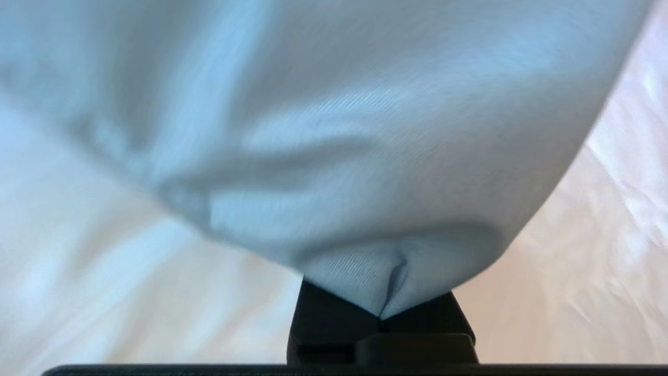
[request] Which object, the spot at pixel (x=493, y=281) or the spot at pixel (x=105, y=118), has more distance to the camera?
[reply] spot at pixel (x=493, y=281)
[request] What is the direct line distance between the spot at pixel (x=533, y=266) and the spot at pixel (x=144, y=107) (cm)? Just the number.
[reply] 30.9
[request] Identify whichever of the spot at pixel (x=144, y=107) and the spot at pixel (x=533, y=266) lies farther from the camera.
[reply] spot at pixel (x=533, y=266)
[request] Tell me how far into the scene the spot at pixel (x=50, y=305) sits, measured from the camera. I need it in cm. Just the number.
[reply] 12.4
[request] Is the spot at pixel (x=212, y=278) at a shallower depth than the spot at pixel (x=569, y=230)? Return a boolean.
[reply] true
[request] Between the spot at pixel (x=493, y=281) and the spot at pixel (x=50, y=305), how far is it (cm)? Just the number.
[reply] 26.5
